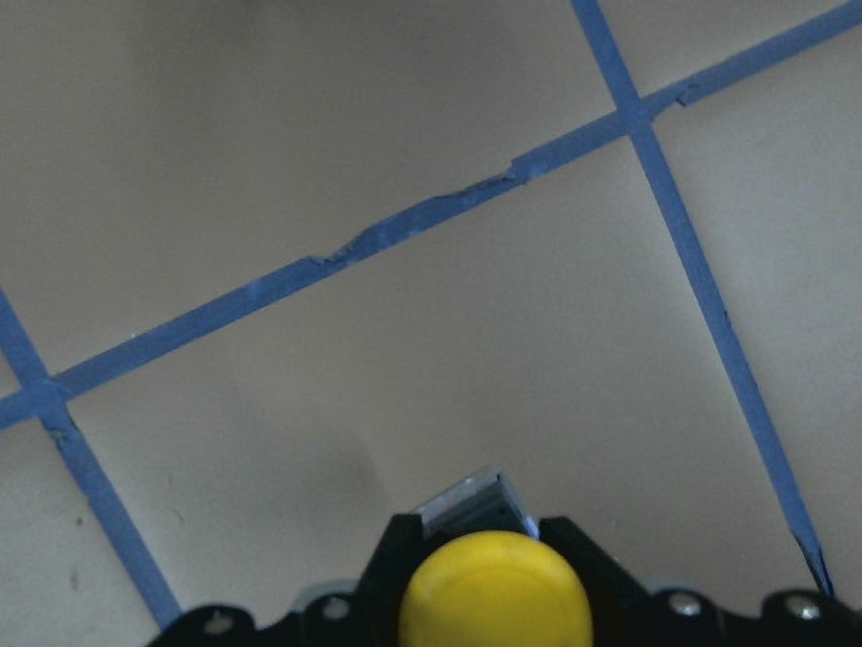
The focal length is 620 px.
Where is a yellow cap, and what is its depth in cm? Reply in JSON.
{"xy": [494, 589], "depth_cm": 12.3}
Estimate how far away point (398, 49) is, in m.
0.22
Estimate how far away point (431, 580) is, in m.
0.12
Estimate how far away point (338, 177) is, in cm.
22.4
